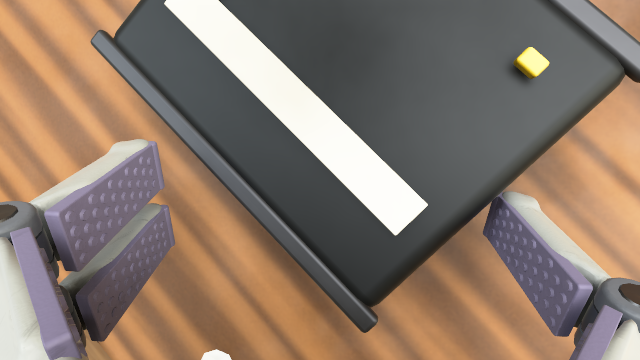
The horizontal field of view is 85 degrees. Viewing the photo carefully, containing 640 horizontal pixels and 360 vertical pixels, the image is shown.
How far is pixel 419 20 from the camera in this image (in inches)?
4.55

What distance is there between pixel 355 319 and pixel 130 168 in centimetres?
8.9

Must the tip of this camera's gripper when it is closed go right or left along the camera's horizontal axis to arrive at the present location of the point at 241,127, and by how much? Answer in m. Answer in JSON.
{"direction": "left", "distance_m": 0.031}

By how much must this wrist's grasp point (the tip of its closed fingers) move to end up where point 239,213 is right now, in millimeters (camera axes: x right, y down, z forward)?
(-44, 9, 51)

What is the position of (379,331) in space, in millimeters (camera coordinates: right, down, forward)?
(29, 74, 171)

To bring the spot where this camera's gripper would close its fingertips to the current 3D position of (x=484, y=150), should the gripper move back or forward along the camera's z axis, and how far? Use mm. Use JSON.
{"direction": "back", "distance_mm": 20}

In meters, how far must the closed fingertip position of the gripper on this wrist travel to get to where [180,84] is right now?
0.071

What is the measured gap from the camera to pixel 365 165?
4.66 inches

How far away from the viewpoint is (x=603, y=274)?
8.9 cm

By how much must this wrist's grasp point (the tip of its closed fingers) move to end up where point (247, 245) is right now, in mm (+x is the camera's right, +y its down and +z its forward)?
(-40, 25, 51)

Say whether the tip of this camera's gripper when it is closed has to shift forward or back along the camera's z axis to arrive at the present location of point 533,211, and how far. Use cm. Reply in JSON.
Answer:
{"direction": "back", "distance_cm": 1.9}

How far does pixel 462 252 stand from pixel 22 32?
27.3 cm

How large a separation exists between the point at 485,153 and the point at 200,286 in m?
0.155

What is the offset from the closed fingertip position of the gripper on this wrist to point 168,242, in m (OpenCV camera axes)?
(-0.061, 0.015, 0.003)

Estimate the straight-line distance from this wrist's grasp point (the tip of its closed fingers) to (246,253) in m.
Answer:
0.071

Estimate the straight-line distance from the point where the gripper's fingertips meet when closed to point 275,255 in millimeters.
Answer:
62

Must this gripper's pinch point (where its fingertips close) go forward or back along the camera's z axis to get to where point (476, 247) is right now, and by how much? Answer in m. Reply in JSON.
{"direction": "forward", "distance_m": 0.029}

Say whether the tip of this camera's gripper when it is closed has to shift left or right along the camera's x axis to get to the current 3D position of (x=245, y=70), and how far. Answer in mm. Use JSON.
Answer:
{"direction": "left", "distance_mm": 29}

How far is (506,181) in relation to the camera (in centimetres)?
11.4

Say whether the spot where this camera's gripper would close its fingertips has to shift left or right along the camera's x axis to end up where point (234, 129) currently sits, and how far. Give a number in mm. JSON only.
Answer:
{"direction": "left", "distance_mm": 34}
